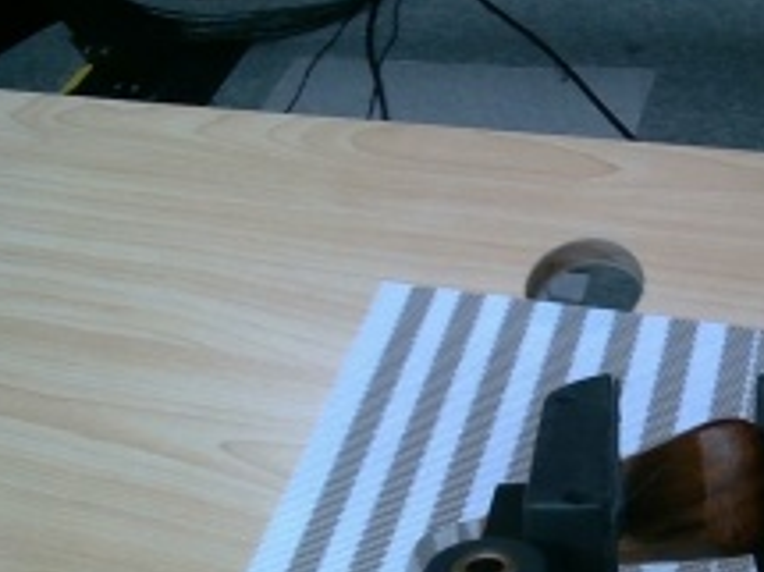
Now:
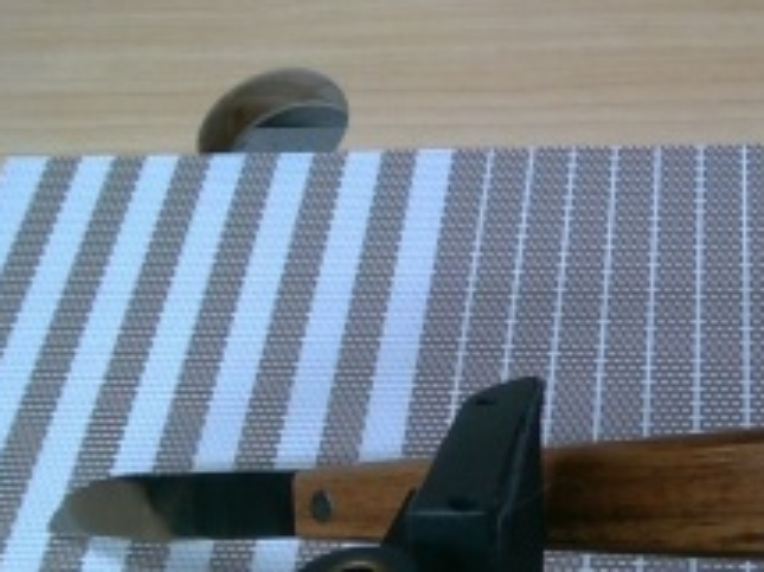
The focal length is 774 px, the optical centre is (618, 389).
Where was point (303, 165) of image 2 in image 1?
[608, 320]
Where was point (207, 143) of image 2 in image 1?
[530, 289]
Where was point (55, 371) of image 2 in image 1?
[413, 455]
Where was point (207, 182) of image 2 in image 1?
[532, 323]
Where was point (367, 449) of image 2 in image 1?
hidden
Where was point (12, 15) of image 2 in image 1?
[389, 169]
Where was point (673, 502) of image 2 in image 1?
moved
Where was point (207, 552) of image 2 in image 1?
out of view
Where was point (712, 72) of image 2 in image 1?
out of view
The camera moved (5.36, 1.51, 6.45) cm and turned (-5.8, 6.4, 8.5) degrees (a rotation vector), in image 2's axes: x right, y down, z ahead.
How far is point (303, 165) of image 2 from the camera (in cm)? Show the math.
Same point in image 1: (608, 320)
Lens distortion: small
Corrected for the turn = (608, 320) rotated by (5.8, -6.4, -8.5) degrees = (504, 248)
Shift in x = 504 - 303 = 201 px
Pixels from centre = 504 - 618 = -114 px
Depth = (focal length * move right - pixels from centre * move ahead) / shift = (774 * 5.36 - (-114) * 6.45) / 201 = (4148.64 - (-735.3)) / 201 = 4883.94 / 201 = 24.3 cm
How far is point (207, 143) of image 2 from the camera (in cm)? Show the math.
Same point in image 1: (530, 289)
Lens distortion: small
Corrected for the turn = (530, 289) rotated by (5.8, -6.4, -8.5) degrees = (418, 227)
Shift in x = 418 - 207 = 211 px
Pixels from centre = 418 - 618 = -200 px
Depth = (focal length * move right - pixels from centre * move ahead) / shift = (774 * 5.36 - (-200) * 6.45) / 211 = (4148.64 - (-1290)) / 211 = 5438.64 / 211 = 25.8 cm
